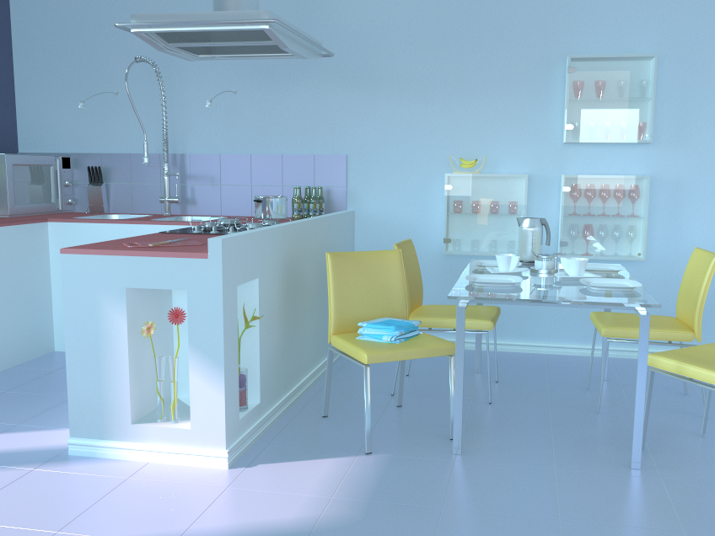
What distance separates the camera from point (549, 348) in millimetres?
4253

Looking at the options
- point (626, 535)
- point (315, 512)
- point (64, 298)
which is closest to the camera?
point (626, 535)

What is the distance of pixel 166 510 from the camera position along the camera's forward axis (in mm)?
2283

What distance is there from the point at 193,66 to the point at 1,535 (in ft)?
10.2

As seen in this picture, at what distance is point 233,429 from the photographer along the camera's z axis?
266 cm

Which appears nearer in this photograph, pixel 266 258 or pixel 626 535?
pixel 626 535

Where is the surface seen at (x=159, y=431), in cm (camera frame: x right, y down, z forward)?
(-70, 58, 265)

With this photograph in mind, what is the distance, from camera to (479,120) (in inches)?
165

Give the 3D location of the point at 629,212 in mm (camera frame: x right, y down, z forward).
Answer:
(1442, -293, 3924)

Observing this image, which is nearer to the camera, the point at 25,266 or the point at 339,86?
the point at 25,266

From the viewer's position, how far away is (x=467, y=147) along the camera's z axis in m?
4.22

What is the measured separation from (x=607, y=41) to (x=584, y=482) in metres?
2.53

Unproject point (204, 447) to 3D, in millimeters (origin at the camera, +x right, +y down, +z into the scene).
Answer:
(-534, 629, 2621)

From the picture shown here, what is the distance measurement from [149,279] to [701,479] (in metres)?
2.00

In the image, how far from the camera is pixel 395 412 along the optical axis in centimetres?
321

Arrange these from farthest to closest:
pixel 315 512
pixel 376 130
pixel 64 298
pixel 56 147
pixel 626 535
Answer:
pixel 56 147 > pixel 376 130 > pixel 64 298 > pixel 315 512 > pixel 626 535

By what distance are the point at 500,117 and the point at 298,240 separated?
5.00 feet

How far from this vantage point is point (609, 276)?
321cm

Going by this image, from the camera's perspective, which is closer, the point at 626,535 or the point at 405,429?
the point at 626,535

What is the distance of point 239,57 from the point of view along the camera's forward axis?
3.79 m

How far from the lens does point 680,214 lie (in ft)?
13.2

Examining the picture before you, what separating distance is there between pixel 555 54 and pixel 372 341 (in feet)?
6.99

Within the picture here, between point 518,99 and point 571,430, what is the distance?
1.96 metres
